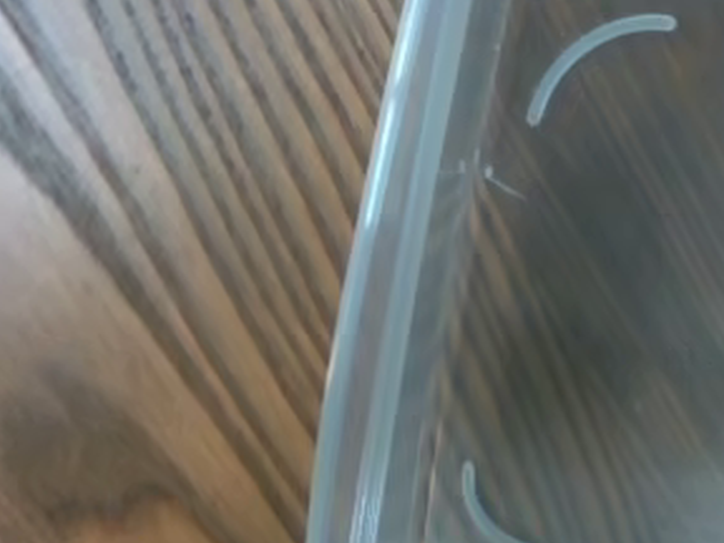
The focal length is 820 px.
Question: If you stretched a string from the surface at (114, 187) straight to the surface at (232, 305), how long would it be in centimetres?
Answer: roughly 3.9 cm

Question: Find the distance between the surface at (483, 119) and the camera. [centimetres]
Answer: roughly 19.0 cm

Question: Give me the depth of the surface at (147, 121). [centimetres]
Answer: roughly 20.4 cm

